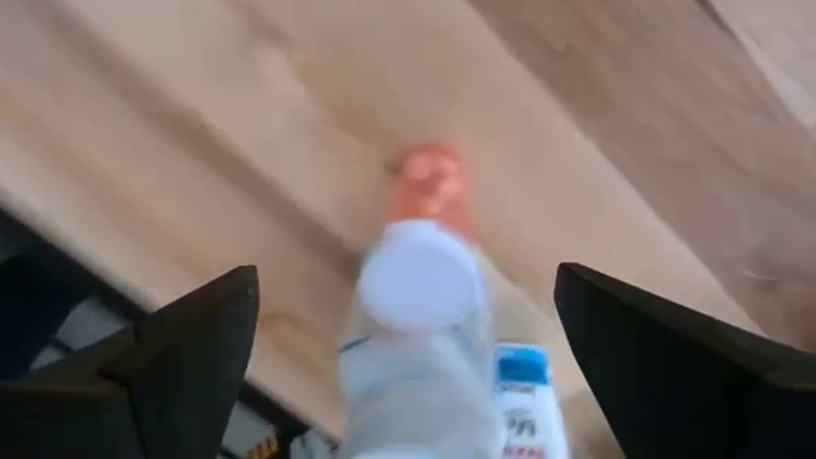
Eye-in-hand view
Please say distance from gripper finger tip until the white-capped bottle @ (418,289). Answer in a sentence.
Distance from the claw tips to the white-capped bottle @ (418,289) is estimated at 0.6 cm.
